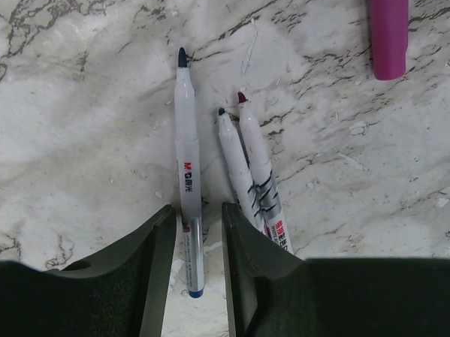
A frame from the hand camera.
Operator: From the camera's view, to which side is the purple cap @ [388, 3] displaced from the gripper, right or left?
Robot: right
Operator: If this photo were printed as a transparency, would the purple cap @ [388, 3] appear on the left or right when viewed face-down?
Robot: left
